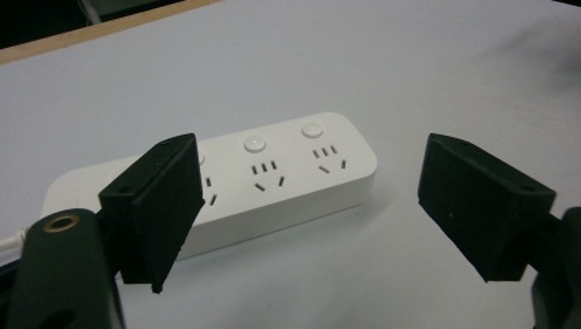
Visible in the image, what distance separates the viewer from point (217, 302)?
16.5cm

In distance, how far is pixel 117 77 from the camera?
1.059 ft

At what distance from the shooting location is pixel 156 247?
77 millimetres

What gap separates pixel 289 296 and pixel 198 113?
7.38 inches

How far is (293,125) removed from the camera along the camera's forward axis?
0.218 m

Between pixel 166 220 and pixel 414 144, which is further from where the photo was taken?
pixel 414 144

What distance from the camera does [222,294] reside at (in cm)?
16.8

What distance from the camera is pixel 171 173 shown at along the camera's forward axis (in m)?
0.084

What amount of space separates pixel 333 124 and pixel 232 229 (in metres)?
0.105

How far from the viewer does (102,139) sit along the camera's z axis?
0.256 m

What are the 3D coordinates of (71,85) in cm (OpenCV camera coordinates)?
(-23.2, -8.4, 31.3)

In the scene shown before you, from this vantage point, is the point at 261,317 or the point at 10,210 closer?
the point at 261,317

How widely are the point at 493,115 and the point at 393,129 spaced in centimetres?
9.9

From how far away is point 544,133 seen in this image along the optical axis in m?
0.256

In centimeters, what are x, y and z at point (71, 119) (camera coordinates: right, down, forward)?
(-20.3, -4.2, 27.4)

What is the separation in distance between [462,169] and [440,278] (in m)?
0.115

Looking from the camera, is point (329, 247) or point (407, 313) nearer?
point (407, 313)

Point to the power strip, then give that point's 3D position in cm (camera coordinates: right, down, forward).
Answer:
(274, 178), at (-1.0, 0.9, 18.5)
